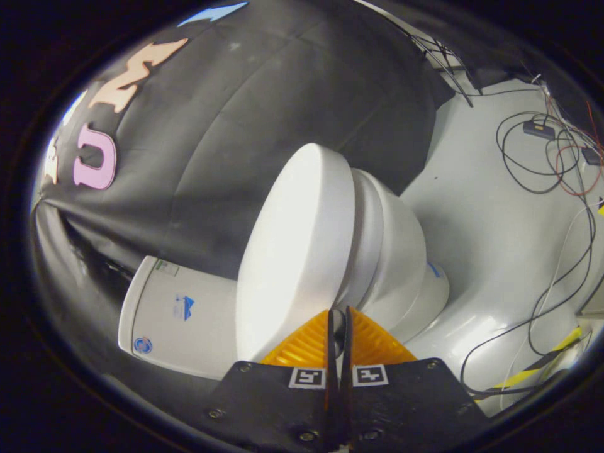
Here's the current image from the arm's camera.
**Calculate the distance from the black cloth wall @ <245, 113> to the pale floor @ <496, 239>. In meters, please.**
0.716 meters

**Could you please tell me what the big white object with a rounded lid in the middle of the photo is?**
It is a white toilet with its lid closed.

**Give me the range from the camera to the point at <442, 176>. In meters, please.**
0.505 meters

**In this picture, how far from the camera is the point at <228, 128>, in meters?**
0.509 meters

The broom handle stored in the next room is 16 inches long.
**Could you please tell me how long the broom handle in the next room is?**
16 inches

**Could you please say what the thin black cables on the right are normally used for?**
They are normally used to carry electrical power or data between devices.

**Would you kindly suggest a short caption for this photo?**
Gripper facing a white toilet by a black wall

